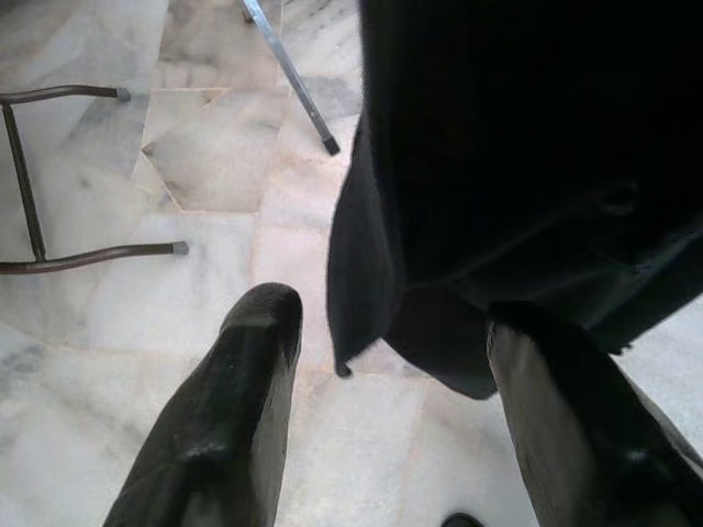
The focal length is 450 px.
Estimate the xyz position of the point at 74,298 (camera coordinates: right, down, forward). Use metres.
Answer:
(-0.558, 0.067, 0.878)

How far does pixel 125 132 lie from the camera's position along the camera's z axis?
3.254 feet

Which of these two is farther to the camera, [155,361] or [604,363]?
[155,361]

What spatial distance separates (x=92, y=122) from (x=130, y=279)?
1.397ft

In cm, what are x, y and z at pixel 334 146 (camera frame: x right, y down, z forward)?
(-4.0, -23.1, 87.2)

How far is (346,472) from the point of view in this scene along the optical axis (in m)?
0.683

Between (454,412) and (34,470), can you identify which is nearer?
(454,412)

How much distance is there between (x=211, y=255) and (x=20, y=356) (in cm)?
42.8

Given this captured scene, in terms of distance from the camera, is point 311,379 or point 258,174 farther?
point 258,174

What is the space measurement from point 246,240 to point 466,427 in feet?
1.665

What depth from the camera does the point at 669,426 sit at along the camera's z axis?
0.063m

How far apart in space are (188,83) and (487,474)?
992 mm

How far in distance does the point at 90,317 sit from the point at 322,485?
549 mm

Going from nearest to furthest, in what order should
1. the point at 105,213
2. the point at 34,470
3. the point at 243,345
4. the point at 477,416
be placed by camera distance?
the point at 243,345, the point at 477,416, the point at 34,470, the point at 105,213

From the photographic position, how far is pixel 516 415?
83 mm

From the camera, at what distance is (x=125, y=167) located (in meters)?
0.956

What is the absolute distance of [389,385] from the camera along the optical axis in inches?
28.50

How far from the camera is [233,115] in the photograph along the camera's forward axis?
955mm

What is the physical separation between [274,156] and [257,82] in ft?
0.664

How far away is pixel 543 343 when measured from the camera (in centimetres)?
7.6

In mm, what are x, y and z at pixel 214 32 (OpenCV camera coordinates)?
(-336, -557, 1059)

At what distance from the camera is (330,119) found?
2.987 feet

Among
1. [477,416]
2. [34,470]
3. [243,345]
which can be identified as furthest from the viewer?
[34,470]
